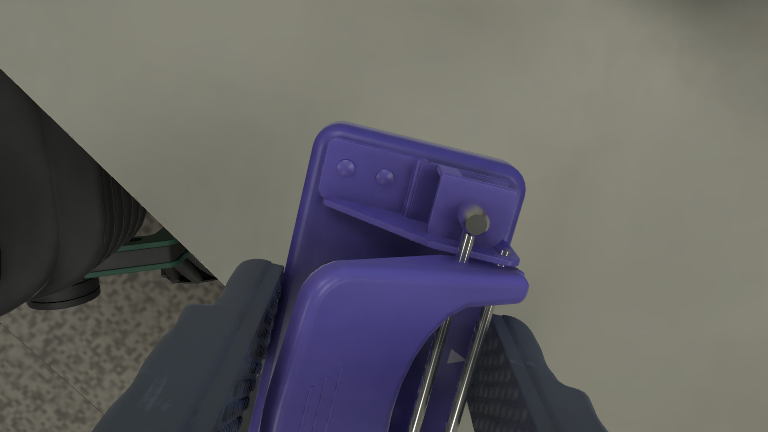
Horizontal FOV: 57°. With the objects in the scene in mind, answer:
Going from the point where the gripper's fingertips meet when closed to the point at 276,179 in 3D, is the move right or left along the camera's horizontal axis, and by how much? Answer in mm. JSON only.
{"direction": "left", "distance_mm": 55}

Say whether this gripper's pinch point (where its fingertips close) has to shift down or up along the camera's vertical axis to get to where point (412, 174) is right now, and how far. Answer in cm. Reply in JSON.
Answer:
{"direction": "up", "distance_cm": 3.9}

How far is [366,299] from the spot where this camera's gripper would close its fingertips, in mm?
53

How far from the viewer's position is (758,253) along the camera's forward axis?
1.275 feet

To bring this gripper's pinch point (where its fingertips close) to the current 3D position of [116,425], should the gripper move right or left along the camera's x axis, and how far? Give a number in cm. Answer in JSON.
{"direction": "left", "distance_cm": 3.4}

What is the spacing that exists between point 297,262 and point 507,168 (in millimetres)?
56

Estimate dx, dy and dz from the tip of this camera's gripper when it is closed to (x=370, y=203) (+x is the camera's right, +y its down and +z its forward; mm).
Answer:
(-1, -33, -15)

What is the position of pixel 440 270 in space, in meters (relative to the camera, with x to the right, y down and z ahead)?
(0.011, 0.011, 0.141)

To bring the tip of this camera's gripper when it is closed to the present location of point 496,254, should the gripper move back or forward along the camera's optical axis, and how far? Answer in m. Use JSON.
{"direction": "back", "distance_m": 0.030}

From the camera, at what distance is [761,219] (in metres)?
0.38

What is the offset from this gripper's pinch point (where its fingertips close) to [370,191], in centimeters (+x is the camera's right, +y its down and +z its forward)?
(-0.1, -3.6, -1.5)

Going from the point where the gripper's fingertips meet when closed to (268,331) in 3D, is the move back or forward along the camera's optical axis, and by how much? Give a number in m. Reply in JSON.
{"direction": "back", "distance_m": 0.020}

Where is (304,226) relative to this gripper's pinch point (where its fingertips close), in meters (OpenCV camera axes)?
(-0.017, -0.027, -0.012)

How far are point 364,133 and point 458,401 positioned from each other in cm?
6.6

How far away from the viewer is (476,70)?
36.3 cm

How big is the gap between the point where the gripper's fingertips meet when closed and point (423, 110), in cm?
20.4

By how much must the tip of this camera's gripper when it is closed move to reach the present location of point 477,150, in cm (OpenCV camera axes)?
(5.1, -6.4, 19.0)

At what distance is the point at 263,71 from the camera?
362mm

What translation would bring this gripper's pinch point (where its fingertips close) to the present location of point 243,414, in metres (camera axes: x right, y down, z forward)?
(-0.199, 0.255, 0.830)

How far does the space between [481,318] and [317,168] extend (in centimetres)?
5.2
